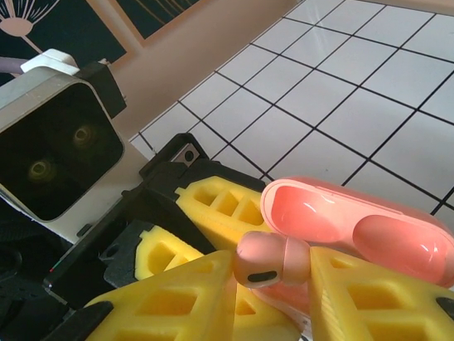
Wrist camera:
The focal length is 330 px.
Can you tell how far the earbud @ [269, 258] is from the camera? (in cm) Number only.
8.5
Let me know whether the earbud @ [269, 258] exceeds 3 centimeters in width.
no
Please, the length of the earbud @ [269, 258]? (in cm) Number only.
1.9
